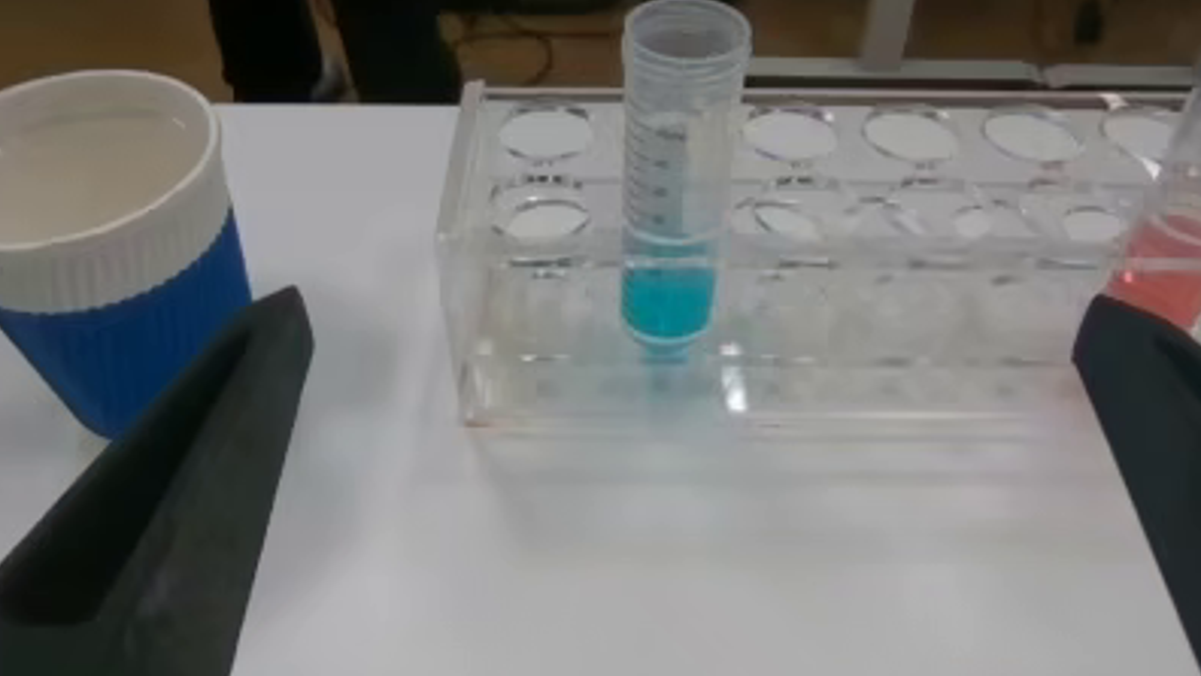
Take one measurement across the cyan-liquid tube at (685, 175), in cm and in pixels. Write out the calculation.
Real span ≈ 2.6 cm
Opposite edges: (626, 175), (729, 175)
Span in pixels = 729 − 626 = 103 px
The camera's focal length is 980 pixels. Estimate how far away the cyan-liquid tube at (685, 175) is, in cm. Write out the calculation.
Distance from the camera = focal length × real span / span in pixels = 980 × 2.6 / 103 = 24.7 cm
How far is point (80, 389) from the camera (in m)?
0.271
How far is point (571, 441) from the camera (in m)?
0.302
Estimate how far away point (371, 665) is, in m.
0.253
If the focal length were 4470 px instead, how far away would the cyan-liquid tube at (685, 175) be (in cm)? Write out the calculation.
Distance from the camera = focal length × real span / span in pixels = 4470 × 2.6 / 103 = 112.8 cm
